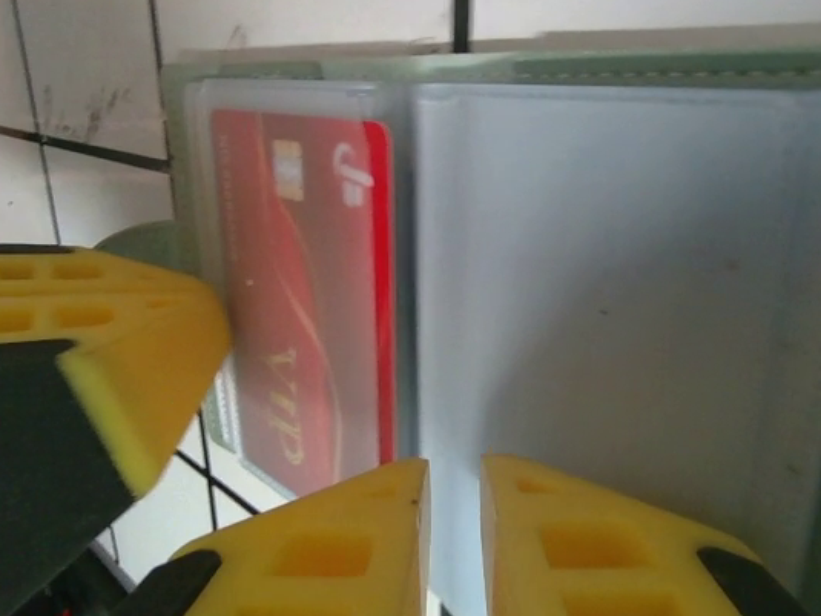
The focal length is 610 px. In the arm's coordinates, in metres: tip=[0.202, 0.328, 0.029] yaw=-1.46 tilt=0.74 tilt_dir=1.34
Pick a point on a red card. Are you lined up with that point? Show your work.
Red card: pixel (306, 180)
Going straight down, the gripper lands at: (487, 464)
Gap right in the picture ≈ -0.037 m
Gap up in the picture ≈ 0.045 m
Picture right, in the arm's axes = (cos(yaw), sin(yaw)) = (cos(-1.46), sin(-1.46)) = (0.111, -0.994)
Picture up, in the arm's axes = (-sin(yaw), cos(yaw)) = (0.994, 0.111)
Move = gap right × picture right + gap up × picture up = -0.037 × (0.111, -0.994) + 0.045 × (0.994, 0.111) = (0.041, 0.042) m
Goal = tip + move = (0.202, 0.328) + (0.041, 0.042) = (0.243, 0.370) m
Distance to move = √(0.041² + 0.042²) = 0.059 m
Lined up (within 0.02 m)? 0.059 ≥ 0.02, so no
